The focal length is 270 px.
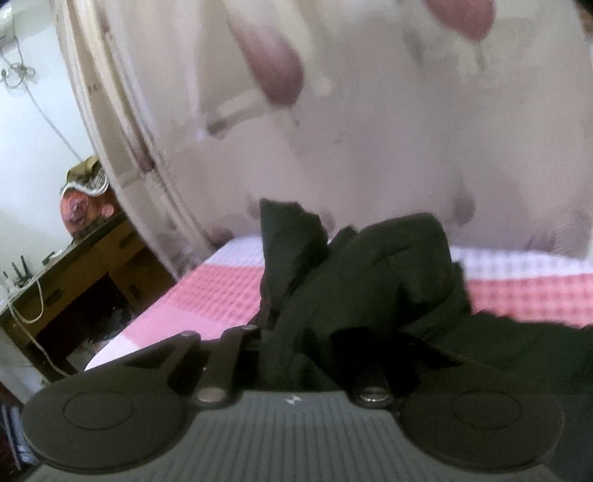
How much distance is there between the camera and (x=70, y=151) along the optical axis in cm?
110.0

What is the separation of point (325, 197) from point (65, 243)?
4.596 ft

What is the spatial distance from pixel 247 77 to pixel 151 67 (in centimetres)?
28.3

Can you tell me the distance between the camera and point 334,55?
30.8cm

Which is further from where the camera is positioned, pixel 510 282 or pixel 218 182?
pixel 218 182

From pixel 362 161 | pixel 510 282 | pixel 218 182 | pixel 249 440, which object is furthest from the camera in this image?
pixel 218 182

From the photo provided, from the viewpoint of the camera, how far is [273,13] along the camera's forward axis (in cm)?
28.3

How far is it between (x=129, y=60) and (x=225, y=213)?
0.513 m

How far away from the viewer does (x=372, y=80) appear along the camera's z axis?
0.314 meters

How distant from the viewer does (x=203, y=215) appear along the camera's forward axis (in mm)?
772

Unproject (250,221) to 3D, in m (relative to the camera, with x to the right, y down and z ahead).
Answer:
(-0.121, -0.069, 0.756)

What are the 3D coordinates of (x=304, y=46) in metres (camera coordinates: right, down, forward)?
(0.014, -0.272, 0.307)

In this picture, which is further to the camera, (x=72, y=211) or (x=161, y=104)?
(x=72, y=211)

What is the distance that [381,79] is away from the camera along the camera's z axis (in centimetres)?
30.9

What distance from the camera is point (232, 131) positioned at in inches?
22.47

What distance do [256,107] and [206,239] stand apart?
0.462 m

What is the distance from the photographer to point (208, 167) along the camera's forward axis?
0.670m

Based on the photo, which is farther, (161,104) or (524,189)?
(161,104)

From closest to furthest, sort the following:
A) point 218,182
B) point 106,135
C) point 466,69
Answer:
1. point 466,69
2. point 218,182
3. point 106,135

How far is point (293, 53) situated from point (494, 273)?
16.55 inches

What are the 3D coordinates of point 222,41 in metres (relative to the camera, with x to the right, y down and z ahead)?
(-0.141, -0.402, 0.421)

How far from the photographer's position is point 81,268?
35.00 inches

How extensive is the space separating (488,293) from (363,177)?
10.26 inches
